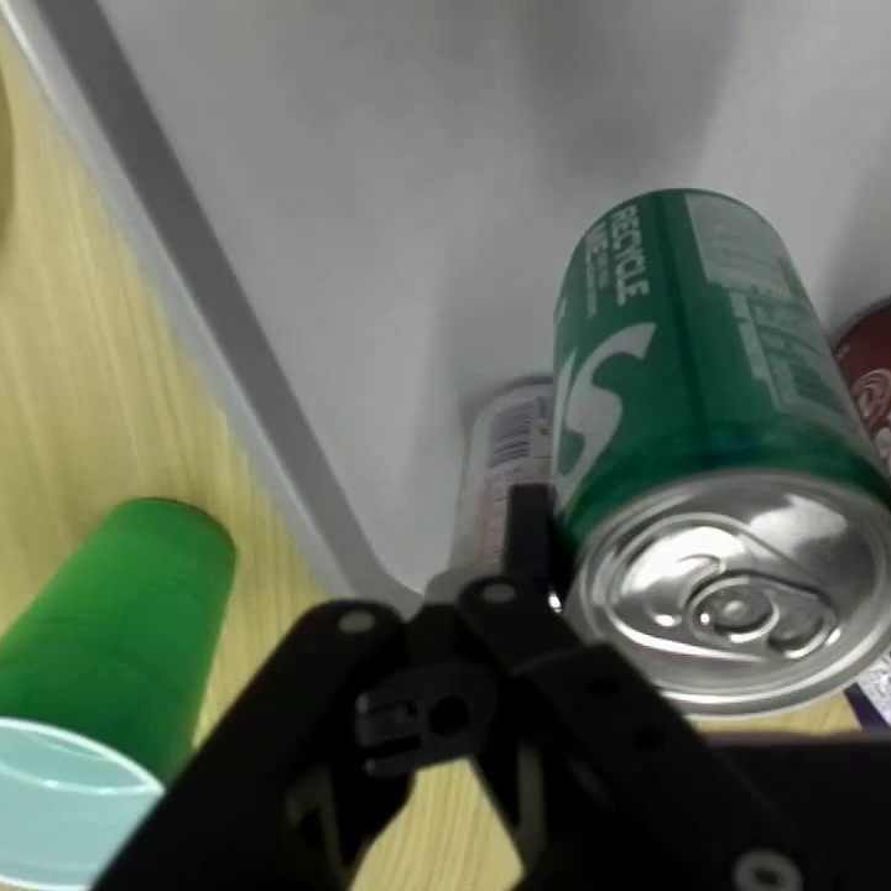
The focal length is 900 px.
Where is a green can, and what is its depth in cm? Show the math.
Position in the image: (728, 521)
Opposite edges: (556, 492), (855, 415)
Span in the image = √((855 − 556)² + (492 − 415)²) = 309 px
True span ≈ 4.9 cm
Depth = focal length × true span ÷ span in the image = 900 × 4.9 ÷ 309 = 14.3 cm
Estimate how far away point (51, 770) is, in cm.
32.5
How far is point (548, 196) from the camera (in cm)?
28.4
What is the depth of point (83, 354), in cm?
32.1
